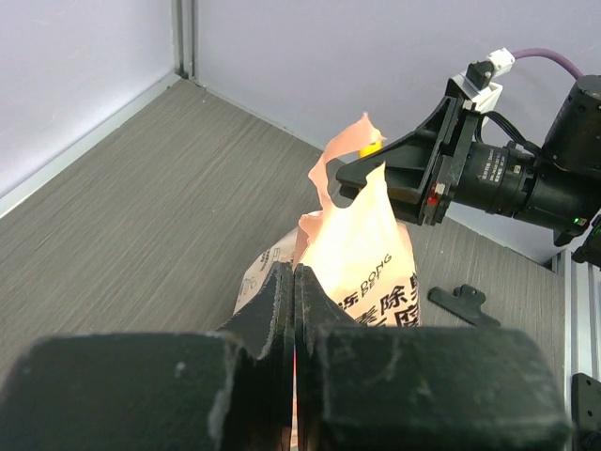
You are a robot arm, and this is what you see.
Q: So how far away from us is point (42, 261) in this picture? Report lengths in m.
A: around 0.407 meters
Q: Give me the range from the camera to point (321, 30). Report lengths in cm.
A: around 51.9 centimeters
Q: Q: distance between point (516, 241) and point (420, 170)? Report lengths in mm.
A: around 423 millimeters
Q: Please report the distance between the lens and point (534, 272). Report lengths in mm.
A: around 568 millimeters
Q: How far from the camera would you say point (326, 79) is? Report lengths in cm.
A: around 56.7 centimeters
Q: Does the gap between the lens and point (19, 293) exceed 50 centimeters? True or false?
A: false
